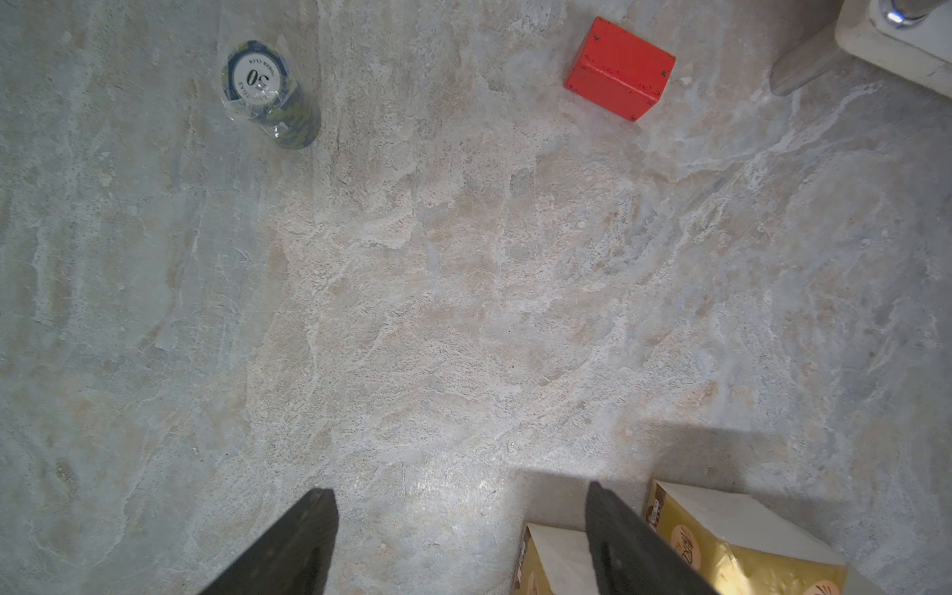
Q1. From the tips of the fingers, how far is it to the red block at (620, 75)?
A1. 9.5 inches

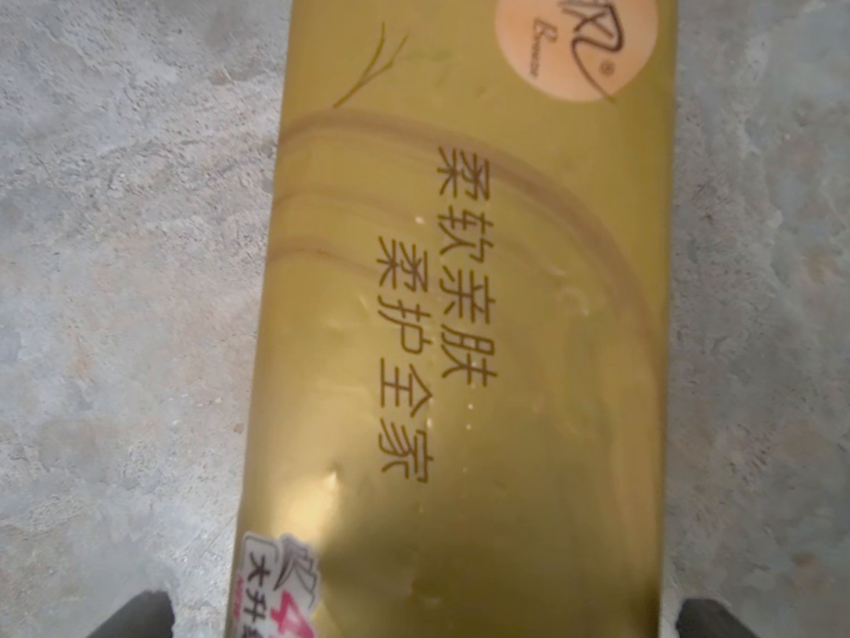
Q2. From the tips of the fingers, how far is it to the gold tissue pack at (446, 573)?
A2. 0.4 inches

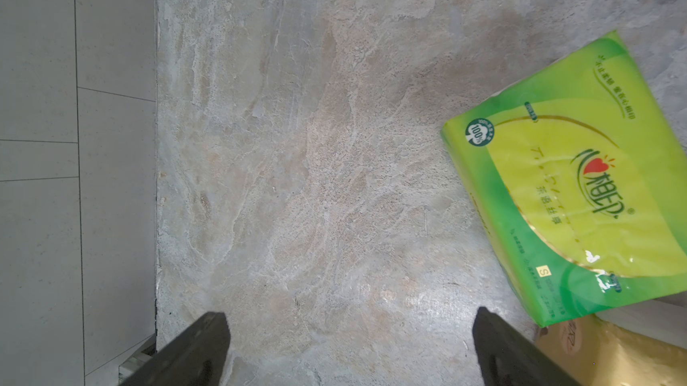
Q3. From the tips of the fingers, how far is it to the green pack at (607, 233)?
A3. 5.6 inches

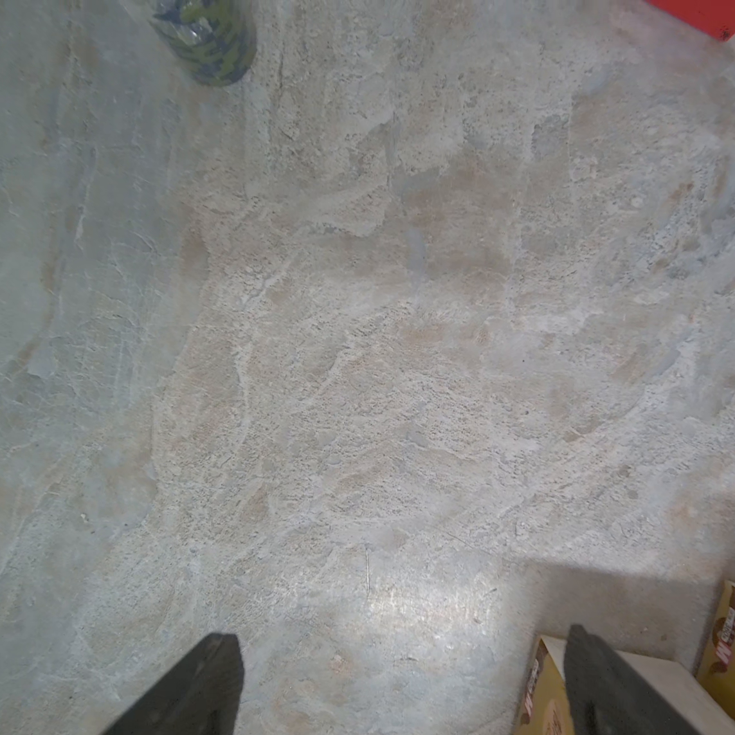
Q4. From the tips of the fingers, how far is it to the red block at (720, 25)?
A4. 10.8 inches

